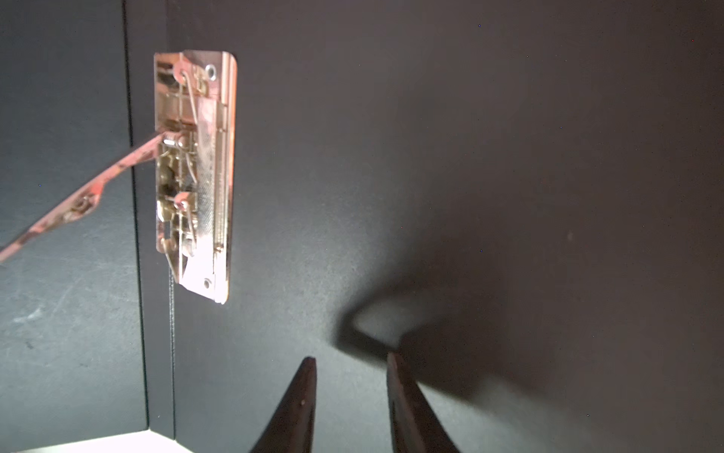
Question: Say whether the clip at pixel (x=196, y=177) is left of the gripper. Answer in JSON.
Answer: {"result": true}

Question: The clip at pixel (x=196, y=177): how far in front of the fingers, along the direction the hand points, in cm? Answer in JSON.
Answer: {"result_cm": 4.7}

